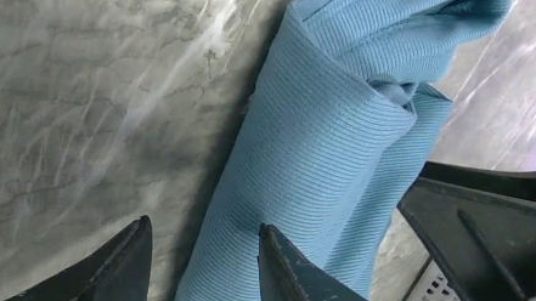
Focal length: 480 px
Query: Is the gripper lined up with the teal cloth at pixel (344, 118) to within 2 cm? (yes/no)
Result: no
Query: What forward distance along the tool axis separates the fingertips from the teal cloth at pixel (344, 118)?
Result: 2.5 cm
